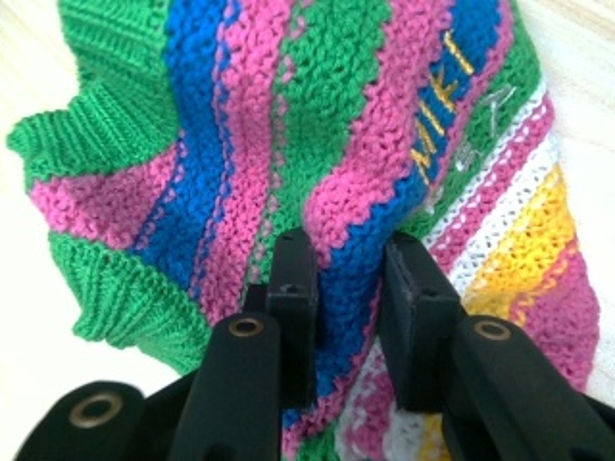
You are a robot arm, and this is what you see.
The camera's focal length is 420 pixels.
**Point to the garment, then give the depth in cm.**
(319, 123), 8.3 cm

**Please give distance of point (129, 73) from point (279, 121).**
Estimated: 3.5 cm.

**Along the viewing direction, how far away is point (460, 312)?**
Close to 7.0 cm.

